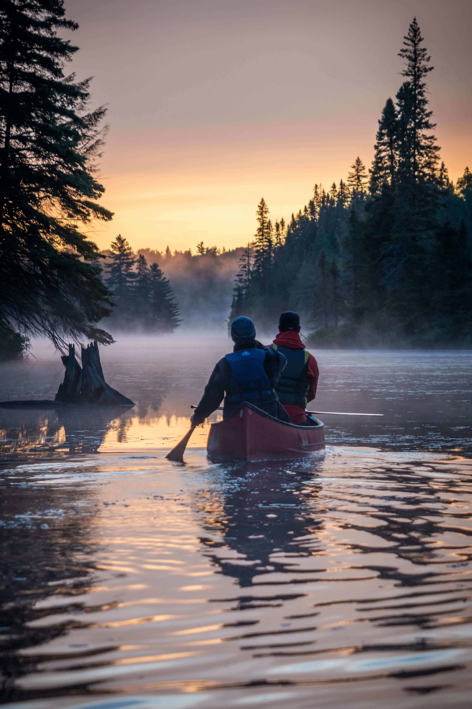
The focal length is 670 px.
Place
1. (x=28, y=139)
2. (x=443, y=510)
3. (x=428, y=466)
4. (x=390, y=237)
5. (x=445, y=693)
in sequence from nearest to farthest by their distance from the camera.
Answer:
(x=445, y=693)
(x=443, y=510)
(x=428, y=466)
(x=28, y=139)
(x=390, y=237)

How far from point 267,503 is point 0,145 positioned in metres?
16.7

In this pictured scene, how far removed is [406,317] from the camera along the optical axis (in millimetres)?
59906

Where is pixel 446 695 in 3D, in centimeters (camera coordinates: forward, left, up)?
(262, -83, -134)

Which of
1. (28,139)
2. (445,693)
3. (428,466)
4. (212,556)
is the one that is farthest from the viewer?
(28,139)

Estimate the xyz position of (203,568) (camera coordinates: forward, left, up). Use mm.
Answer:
(4191, 203, -1344)

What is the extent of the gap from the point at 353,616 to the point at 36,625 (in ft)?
5.19

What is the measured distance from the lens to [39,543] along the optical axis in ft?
15.7

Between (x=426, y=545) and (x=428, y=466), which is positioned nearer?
(x=426, y=545)

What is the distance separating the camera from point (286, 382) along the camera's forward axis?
31.6ft

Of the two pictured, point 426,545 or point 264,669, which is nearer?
point 264,669

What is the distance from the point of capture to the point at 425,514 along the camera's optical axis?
5.57m

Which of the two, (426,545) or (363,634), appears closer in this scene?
(363,634)

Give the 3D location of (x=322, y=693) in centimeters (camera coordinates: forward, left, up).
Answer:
(265, -35, -135)

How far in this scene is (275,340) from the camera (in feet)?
30.7

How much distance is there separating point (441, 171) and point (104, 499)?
73800 mm

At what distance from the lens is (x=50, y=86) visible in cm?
1941

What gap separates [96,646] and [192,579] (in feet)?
3.33

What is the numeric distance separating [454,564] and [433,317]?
57.4m

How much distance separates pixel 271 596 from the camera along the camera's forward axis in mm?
3682

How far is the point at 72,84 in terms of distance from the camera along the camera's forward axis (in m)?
21.4

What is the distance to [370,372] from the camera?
2917 cm

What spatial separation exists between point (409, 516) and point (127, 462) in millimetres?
4255
